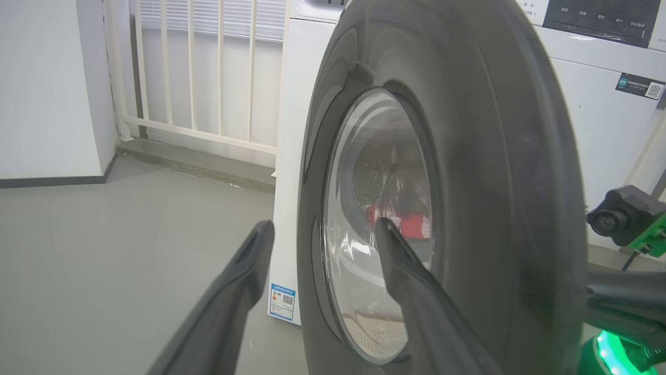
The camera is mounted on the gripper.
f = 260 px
How far from the camera would you say the spot at column 607, row 125 is, in m?
0.4m
How far from the camera would you say the spot at column 79, row 334 is, in m?
0.6m
How far from the camera would you say the spot at column 258, row 169 is, in m?
1.7m
